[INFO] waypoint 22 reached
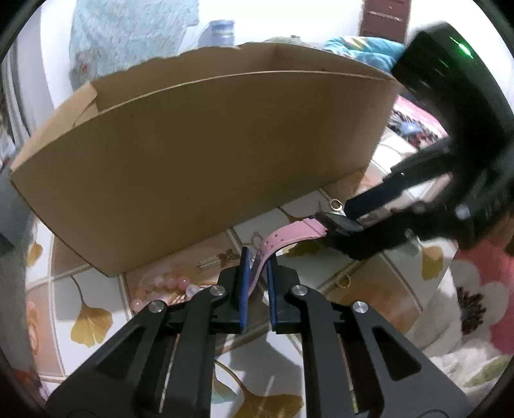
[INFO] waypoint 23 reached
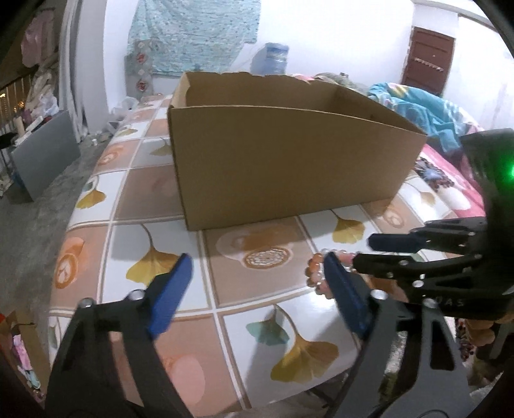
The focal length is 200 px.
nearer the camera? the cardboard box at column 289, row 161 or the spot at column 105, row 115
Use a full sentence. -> Depth-wise, of the cardboard box at column 289, row 161 and the spot at column 105, row 115, the nearer is the cardboard box at column 289, row 161.
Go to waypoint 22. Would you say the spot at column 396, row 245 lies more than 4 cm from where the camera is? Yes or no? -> Yes
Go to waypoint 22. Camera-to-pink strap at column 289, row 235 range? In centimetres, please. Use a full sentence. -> Along the camera's viewing axis, the pink strap at column 289, row 235 is 11.4 cm out.
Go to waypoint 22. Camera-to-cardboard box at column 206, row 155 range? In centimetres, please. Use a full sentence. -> The cardboard box at column 206, row 155 appears at a camera distance of 9.0 cm.
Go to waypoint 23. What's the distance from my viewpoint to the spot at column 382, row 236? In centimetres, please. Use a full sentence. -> The distance between the lens and the spot at column 382, row 236 is 15.8 cm.
